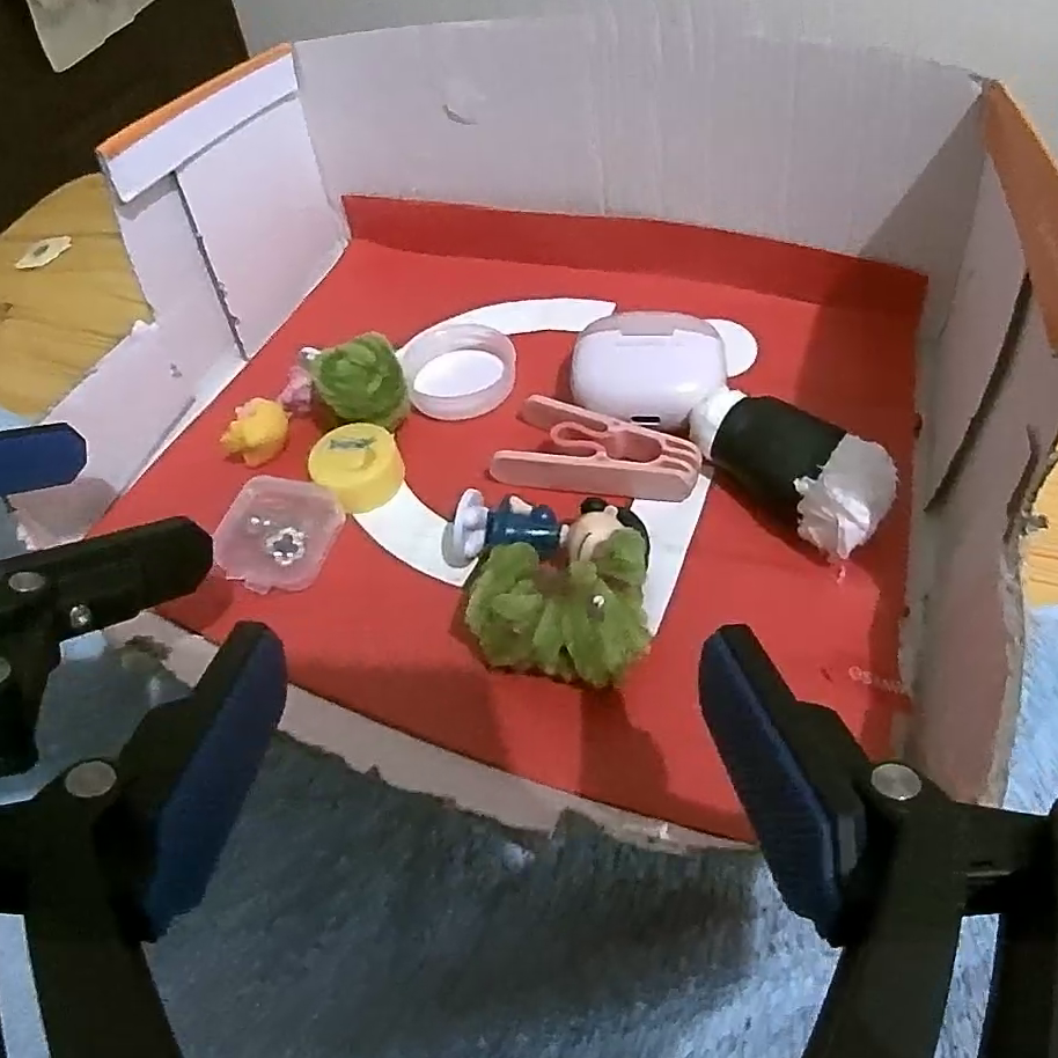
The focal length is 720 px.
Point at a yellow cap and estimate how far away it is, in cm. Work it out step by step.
Position in the image: (358, 464)
Endpoints: (331, 492), (390, 433)
Size in pixels = √((390 − 331)² + (492 − 433)²) = 83 px
Real size ≈ 2.7 cm
Depth = focal length × real size / size in pixels = 720 × 2.7 / 83 = 23.4 cm
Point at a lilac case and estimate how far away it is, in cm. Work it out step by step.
Position in the image: (651, 372)
Endpoints: (573, 349), (727, 382)
Size in pixels = √((727 − 573)² + (382 − 349)²) = 157 px
Real size ≈ 5.0 cm
Depth = focal length × real size / size in pixels = 720 × 5.0 / 157 = 22.9 cm
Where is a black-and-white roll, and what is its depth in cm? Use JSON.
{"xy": [801, 458], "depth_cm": 18.5}
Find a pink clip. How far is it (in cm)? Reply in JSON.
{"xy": [599, 453], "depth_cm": 20.9}
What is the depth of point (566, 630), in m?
0.15
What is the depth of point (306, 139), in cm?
29.3
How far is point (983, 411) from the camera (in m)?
0.16
